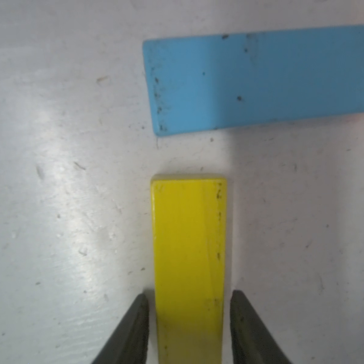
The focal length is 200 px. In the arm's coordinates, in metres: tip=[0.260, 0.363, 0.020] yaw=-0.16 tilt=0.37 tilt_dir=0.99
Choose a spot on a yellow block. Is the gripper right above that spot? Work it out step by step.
Yellow block: at (190, 252)
Spot straight below the gripper: (183, 306)
Error right in the image ≈ -0.001 m
Error up in the image ≈ 0.029 m
Image right, in the arm's axes = (cos(yaw), sin(yaw)) = (cos(-0.16), sin(-0.16)) = (0.987, -0.159)
Image up, in the arm's axes = (-sin(yaw), cos(yaw)) = (0.159, 0.987)
Move = error right × image right + error up × image up = -0.001 × (0.987, -0.159) + 0.029 × (0.159, 0.987) = (0.004, 0.029) m
Goal = tip + move = (0.260, 0.363) + (0.004, 0.029) = (0.264, 0.392) m
Distance to move = √(0.004² + 0.029²) = 0.029 m
Lined up (within 0.02 m)? 0.029 ≥ 0.02, so no
